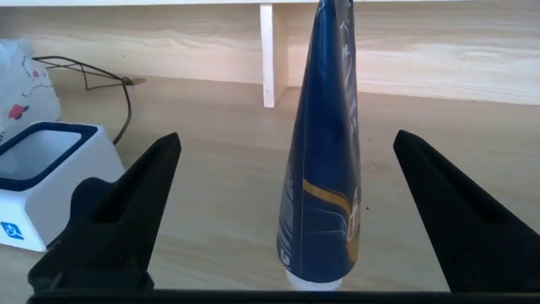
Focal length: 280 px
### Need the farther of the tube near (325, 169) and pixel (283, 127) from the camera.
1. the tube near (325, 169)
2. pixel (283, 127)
2. pixel (283, 127)

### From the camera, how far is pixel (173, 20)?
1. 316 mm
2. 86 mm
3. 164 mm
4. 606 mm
4. 606 mm

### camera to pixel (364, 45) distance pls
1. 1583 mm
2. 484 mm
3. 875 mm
2. 484 mm

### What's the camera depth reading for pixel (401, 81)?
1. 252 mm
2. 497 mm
2. 497 mm

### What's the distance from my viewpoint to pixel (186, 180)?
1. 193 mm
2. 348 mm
2. 348 mm

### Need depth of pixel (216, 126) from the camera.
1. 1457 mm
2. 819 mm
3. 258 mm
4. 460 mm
4. 460 mm

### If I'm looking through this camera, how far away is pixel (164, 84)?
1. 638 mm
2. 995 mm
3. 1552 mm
1. 638 mm

